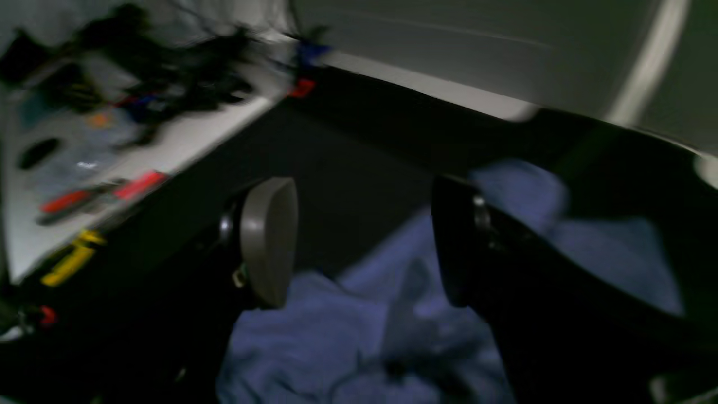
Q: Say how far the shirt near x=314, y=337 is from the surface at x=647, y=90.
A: 22.3 in
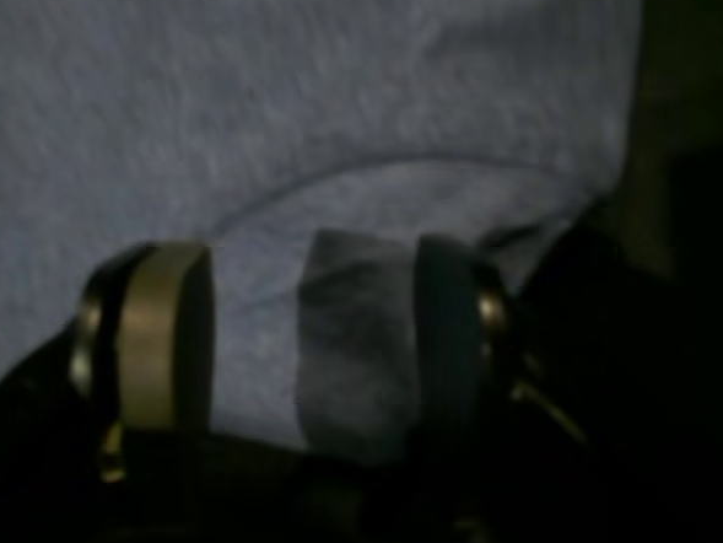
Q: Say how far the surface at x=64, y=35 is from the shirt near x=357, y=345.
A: 6.0 in
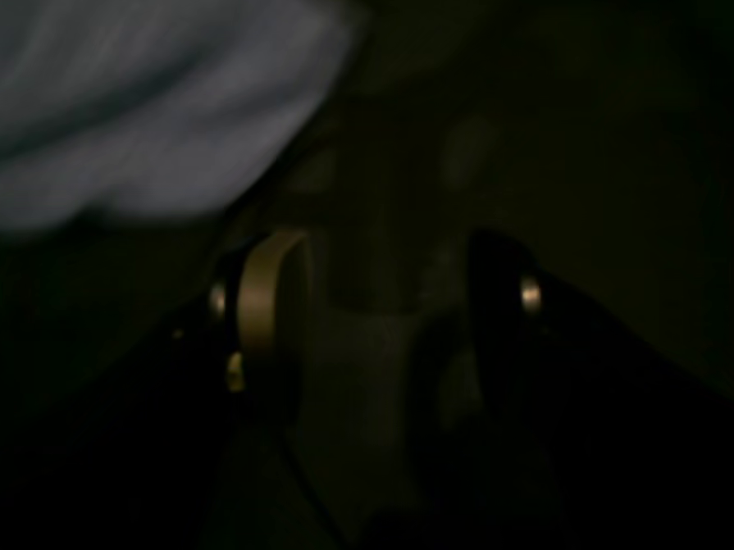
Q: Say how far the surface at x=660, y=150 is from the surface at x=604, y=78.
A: 1.0 in
